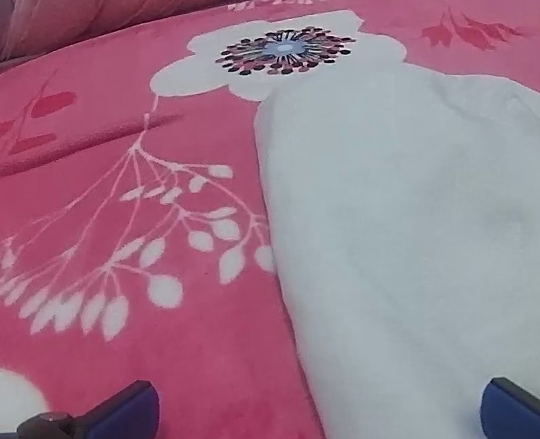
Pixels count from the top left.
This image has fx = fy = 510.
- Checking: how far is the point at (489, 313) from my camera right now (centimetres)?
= 16.3
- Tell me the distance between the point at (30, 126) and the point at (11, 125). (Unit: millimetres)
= 27
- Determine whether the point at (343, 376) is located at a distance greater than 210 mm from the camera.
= no
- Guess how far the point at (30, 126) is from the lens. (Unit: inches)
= 16.4
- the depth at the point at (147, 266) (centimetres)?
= 22.9
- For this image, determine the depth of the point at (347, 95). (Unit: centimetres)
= 28.7
